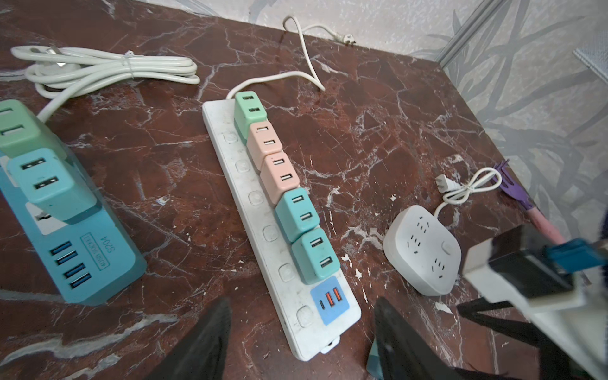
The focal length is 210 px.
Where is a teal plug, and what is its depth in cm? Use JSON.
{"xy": [317, 264], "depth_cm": 18.8}
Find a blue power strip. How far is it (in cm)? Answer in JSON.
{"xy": [91, 257], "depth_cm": 17.7}
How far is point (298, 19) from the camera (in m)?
0.497
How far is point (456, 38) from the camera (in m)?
0.638
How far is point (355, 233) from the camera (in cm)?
30.4
